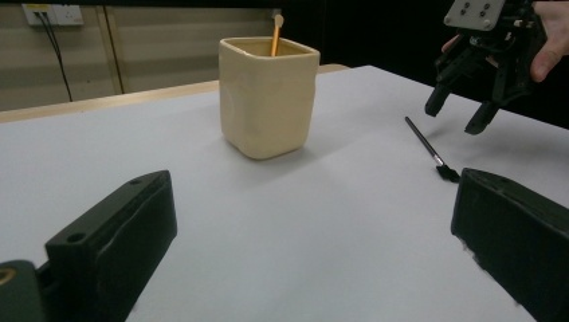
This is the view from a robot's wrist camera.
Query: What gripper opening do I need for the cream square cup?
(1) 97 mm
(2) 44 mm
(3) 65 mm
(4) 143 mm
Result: 1
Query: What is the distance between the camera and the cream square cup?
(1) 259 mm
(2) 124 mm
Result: 1
